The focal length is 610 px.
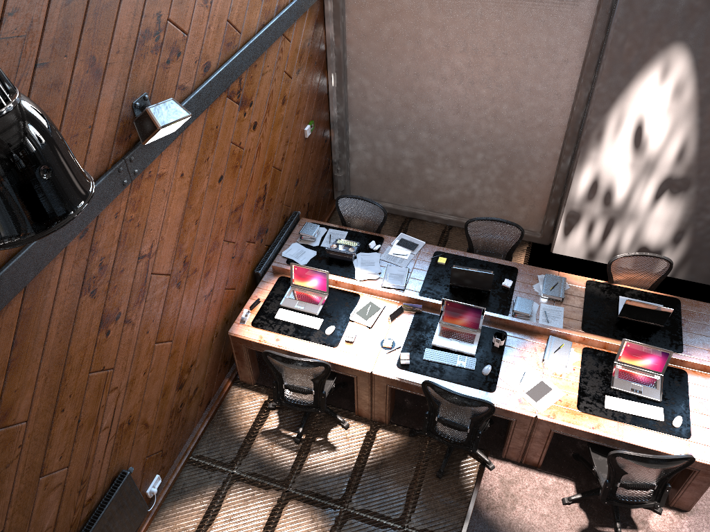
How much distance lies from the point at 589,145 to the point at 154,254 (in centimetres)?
428

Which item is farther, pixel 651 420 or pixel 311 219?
pixel 311 219

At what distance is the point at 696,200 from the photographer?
6117 mm

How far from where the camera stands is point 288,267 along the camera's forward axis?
6027 mm

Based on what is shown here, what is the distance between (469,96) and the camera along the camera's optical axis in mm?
6543

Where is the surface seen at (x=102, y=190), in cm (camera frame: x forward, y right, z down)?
(362, -149, -45)

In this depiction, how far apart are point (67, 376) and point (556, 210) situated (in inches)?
213

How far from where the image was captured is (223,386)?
5.91 m

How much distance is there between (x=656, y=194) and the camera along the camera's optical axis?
6.22 m

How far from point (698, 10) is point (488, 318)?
10.0 feet

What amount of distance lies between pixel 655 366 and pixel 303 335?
298 centimetres

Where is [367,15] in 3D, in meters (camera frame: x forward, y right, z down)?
(6.32, 0.13, -2.58)

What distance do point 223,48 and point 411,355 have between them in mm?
2917

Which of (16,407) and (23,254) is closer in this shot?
(23,254)

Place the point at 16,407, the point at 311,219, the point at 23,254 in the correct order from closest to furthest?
the point at 23,254 → the point at 16,407 → the point at 311,219

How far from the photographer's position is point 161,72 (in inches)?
157

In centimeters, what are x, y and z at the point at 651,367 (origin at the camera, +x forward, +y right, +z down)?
(510, 246, 84)

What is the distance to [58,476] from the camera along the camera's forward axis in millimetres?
3884

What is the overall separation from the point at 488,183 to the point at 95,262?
15.6 ft

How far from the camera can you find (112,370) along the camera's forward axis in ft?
13.8

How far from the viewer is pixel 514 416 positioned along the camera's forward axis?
4.97 metres

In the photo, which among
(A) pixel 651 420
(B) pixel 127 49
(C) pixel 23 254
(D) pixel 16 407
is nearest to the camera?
(C) pixel 23 254

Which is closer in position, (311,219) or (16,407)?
(16,407)
